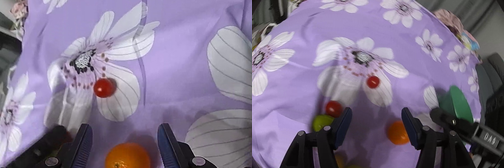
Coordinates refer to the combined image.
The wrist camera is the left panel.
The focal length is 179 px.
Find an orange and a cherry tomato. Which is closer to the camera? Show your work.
Orange: at (128, 164), depth ≈ 14.4 cm
Cherry tomato: at (104, 88), depth ≈ 23.3 cm
Depths: 14.4 < 23.3
Closer: orange
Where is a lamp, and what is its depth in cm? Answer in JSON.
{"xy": [1, 0], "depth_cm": 85.3}
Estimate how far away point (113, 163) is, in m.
0.149
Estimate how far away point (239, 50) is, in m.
0.138
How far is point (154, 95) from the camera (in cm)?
20.5
